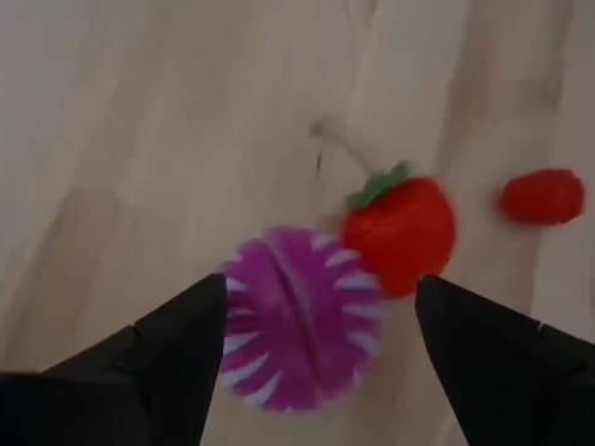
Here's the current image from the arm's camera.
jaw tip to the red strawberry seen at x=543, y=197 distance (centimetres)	10.1
